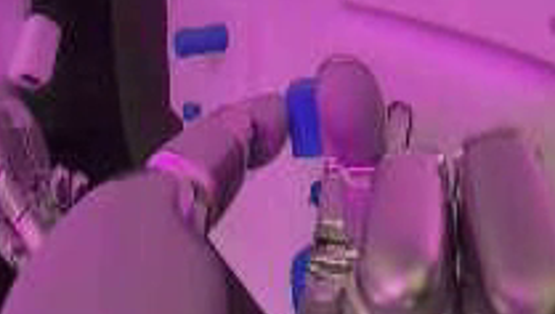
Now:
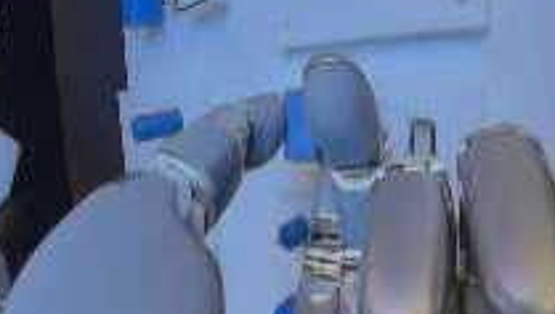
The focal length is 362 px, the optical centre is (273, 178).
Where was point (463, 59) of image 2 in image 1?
[542, 93]
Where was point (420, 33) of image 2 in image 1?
[501, 44]
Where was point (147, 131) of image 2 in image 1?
[190, 45]
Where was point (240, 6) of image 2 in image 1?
out of view
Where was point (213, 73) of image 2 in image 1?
out of view
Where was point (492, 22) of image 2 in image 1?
out of view
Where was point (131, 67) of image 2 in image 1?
out of view
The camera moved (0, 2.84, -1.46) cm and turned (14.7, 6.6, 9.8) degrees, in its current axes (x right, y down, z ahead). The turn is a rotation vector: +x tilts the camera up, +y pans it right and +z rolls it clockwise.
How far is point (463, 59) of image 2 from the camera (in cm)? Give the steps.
In image 1: (542, 93)
Lens distortion: too large to triangulate
Depth ≈ 13.0 cm
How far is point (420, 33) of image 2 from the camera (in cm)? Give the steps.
In image 1: (501, 44)
Lens distortion: too large to triangulate
Depth ≈ 13.7 cm
